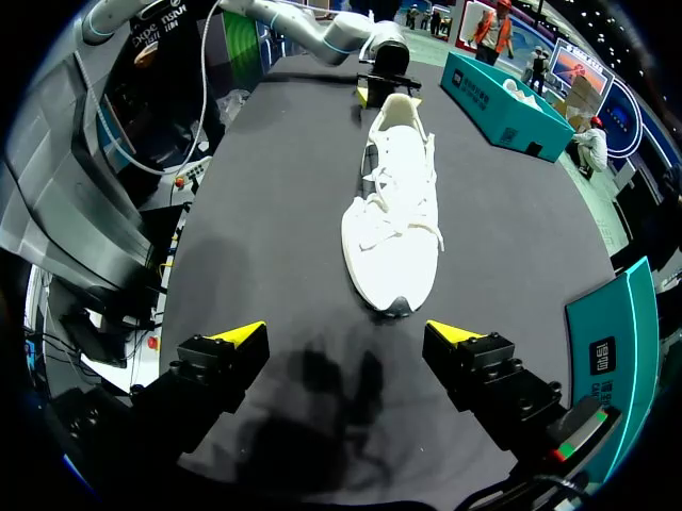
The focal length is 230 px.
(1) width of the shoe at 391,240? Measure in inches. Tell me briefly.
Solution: 4 in wide.
